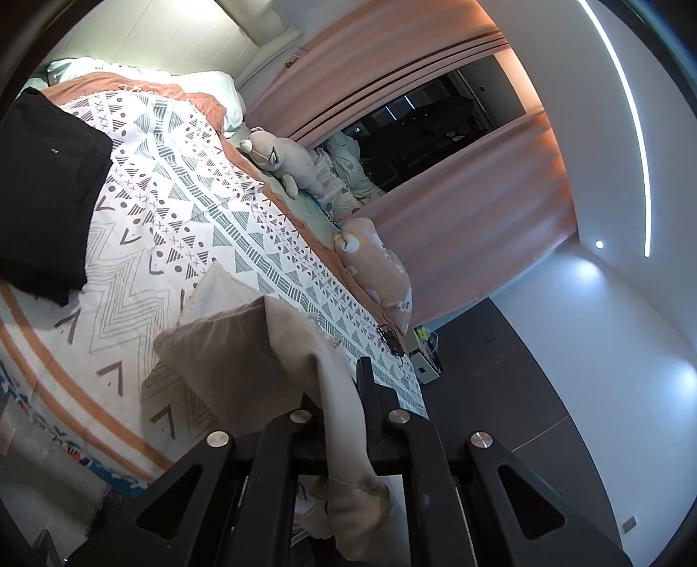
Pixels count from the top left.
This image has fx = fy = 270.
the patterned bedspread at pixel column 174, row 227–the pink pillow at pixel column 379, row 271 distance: 106 centimetres
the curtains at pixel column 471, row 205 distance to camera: 170 centimetres
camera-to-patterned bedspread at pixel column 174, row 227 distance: 43 centimetres
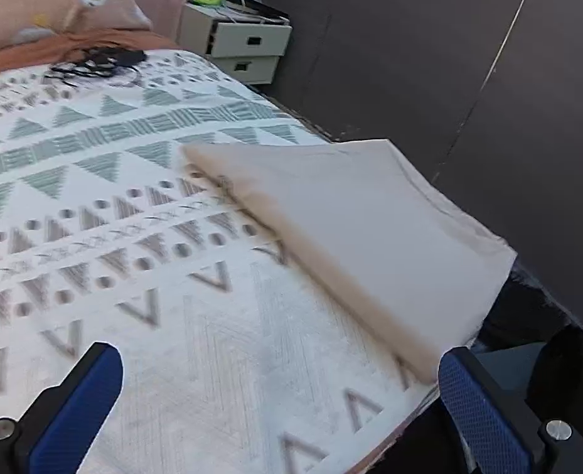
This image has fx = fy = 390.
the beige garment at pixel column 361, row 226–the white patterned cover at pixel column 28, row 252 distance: 38 centimetres
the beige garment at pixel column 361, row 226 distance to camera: 47 centimetres
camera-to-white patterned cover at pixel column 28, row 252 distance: 34 centimetres
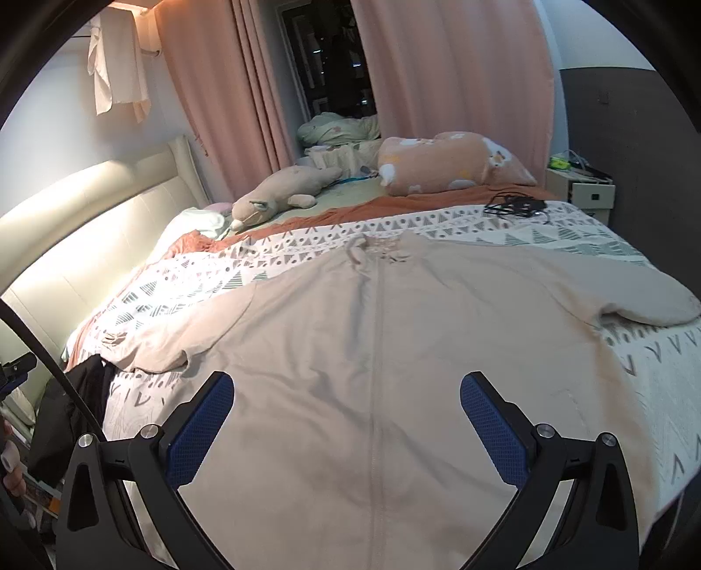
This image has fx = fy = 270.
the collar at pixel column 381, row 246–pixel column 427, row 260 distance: 15 centimetres
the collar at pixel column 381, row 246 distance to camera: 71 centimetres
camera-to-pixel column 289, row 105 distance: 141 centimetres
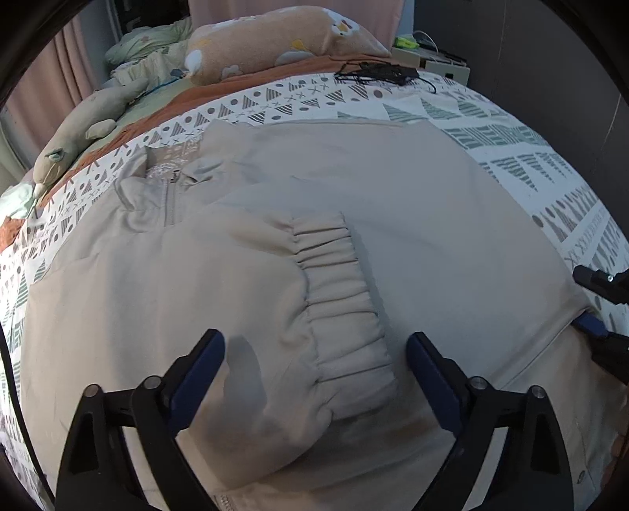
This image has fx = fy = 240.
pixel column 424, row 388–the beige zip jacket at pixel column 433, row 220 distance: 12 centimetres
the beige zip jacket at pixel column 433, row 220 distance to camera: 16 centimetres
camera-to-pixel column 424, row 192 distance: 18 centimetres
